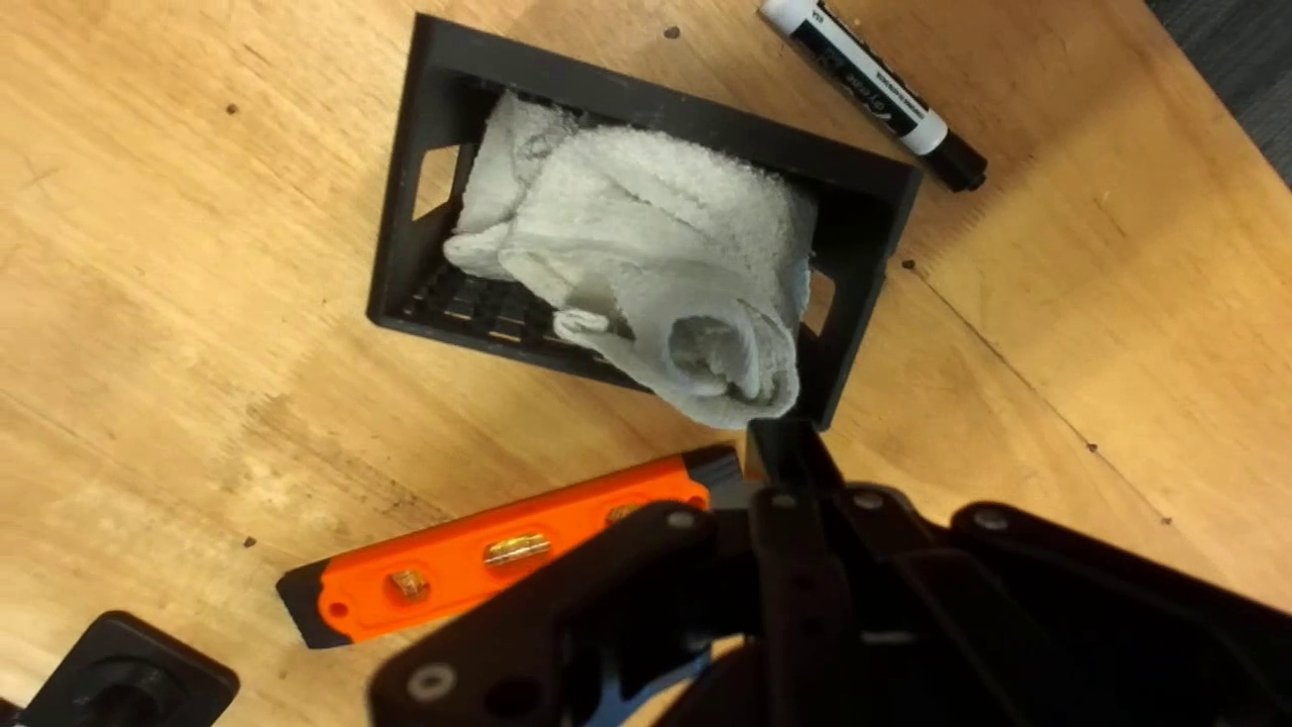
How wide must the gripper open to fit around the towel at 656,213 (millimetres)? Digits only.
61
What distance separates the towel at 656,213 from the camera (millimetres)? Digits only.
196
